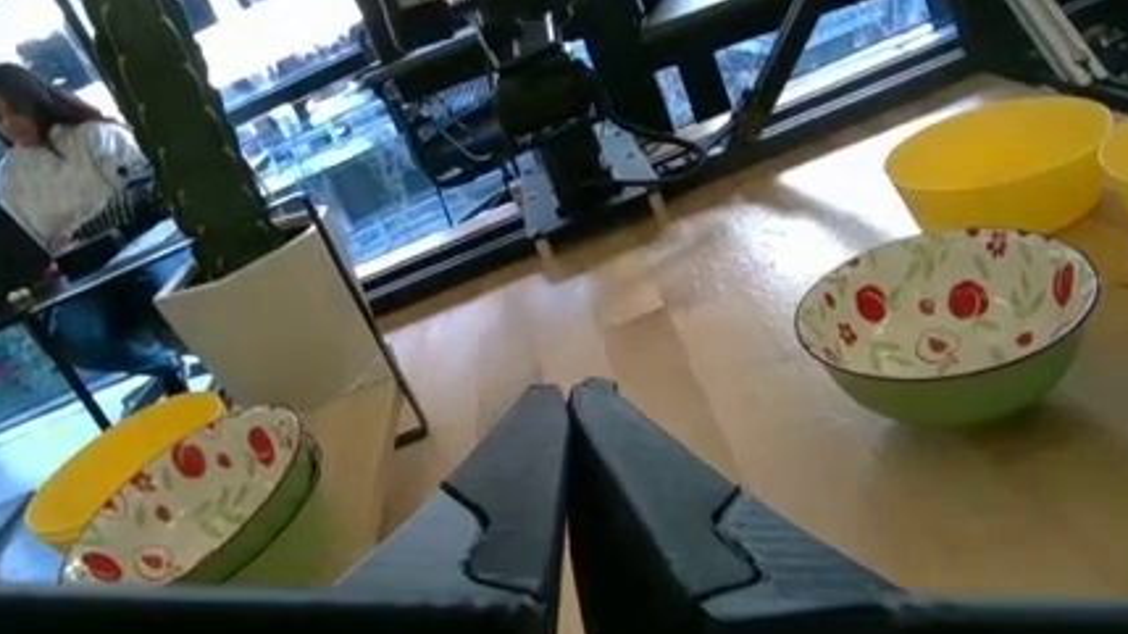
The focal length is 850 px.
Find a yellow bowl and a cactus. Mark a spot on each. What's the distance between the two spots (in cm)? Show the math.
Yellow bowl: pixel (955, 159), depth ~ 54.7 cm
Cactus: pixel (153, 64), depth ~ 57.5 cm
Offset across the image ~ 53.3 cm
Depth offset = 57.5 - 54.7 = 2.8 cm
Total distance = sqrt(offset across the image**2 + depth offset**2) = sqrt(53.3**2 + 2.8**2) = 53.4 cm
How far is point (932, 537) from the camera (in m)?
0.331
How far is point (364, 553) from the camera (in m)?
0.394
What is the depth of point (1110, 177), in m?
0.425
